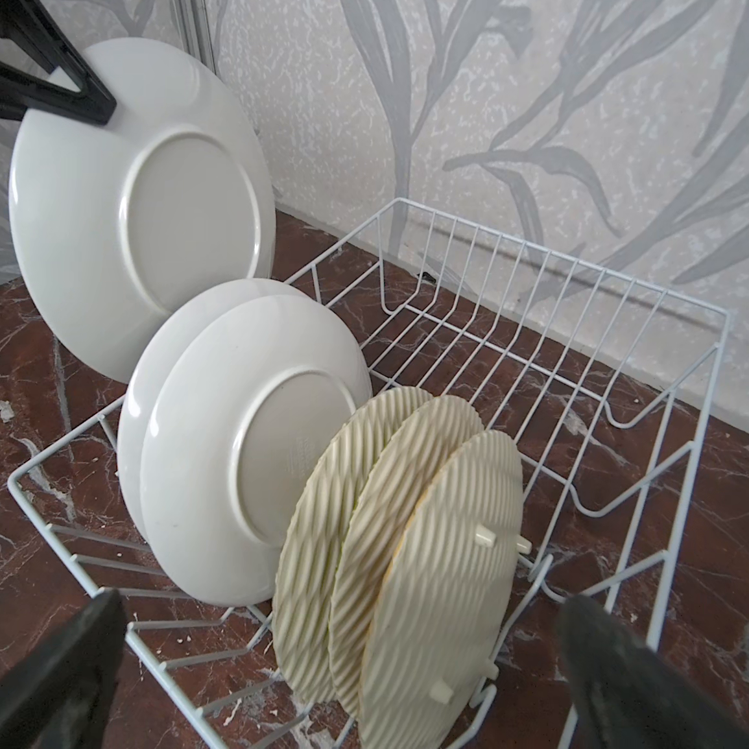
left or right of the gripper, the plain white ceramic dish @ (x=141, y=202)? left
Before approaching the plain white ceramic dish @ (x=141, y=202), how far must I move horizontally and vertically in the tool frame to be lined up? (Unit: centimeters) left 11.3, up 5.3
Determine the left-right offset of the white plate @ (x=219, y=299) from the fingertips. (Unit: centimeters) left 7.6
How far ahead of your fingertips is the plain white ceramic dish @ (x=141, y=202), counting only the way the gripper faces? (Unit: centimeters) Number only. 19.7
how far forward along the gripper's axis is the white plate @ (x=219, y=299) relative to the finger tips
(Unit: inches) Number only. 7.8
